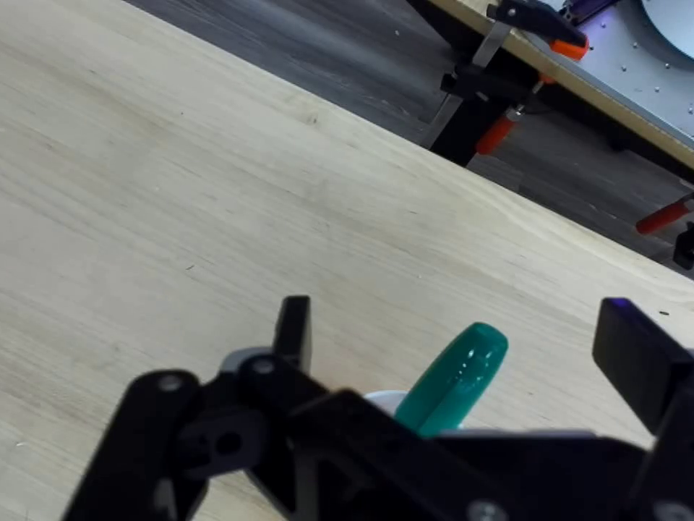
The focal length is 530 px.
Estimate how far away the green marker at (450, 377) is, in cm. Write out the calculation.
Real size ≈ 1.9 cm
Opposite edges: (432, 363), (478, 398)
Apparent size = √((478 - 432)² + (398 - 363)²) = 58 px
Distance = focal length × real size / apparent size = 530 × 1.9 / 58 = 17.4 cm
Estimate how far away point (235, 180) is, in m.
0.316
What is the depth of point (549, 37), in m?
0.525
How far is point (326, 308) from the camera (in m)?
0.300
